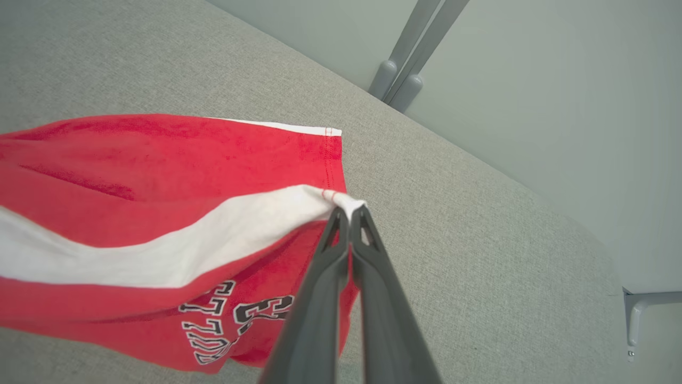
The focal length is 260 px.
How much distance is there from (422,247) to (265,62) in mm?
287

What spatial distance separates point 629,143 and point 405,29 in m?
0.496

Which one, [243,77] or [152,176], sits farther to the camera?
[243,77]

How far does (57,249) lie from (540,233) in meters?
0.498

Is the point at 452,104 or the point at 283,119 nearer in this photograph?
the point at 283,119

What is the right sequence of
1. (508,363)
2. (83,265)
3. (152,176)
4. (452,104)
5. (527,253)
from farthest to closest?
(452,104) → (527,253) → (508,363) → (152,176) → (83,265)

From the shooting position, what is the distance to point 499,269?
0.980 feet

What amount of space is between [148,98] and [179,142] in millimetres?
63

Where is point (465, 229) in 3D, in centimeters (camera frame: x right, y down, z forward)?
(14.7, 4.5, 30.7)

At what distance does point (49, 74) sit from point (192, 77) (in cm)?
12.9

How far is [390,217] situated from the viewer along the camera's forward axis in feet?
0.920

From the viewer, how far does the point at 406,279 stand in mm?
259

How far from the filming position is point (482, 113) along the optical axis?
0.586 metres

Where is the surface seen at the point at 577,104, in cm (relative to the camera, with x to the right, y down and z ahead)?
(45.0, -16.4, 48.3)

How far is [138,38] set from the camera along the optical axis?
280mm

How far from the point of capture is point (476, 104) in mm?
577

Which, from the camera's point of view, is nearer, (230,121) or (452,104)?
(230,121)

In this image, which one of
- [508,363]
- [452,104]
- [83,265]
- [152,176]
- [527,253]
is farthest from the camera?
[452,104]

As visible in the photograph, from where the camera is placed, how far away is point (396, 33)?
0.528 m

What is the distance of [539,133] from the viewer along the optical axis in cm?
56.3

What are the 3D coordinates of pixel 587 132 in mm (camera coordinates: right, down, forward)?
(499, -118, 513)

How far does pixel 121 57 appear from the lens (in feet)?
0.866

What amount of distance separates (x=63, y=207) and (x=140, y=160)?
6.3 centimetres
